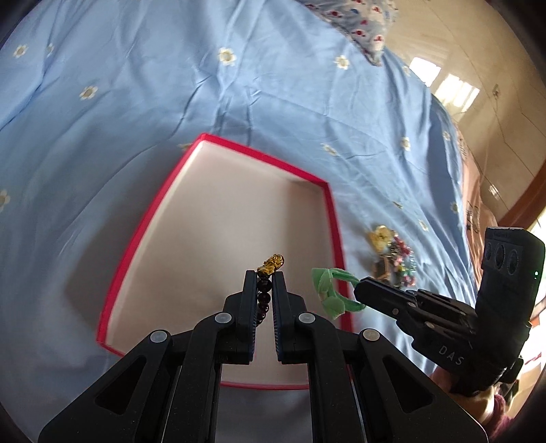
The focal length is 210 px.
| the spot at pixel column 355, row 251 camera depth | 29 centimeters |
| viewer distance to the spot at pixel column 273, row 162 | 31 centimeters |
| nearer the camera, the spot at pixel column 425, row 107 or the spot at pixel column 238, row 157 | the spot at pixel column 238, row 157 |
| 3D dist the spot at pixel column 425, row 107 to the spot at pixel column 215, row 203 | 87 centimeters |
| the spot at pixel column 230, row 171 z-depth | 29 centimeters |
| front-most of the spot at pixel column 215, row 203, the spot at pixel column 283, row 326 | the spot at pixel column 283, row 326 |
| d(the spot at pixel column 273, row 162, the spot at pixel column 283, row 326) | 27 centimeters |
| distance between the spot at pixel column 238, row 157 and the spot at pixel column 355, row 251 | 22 centimeters |
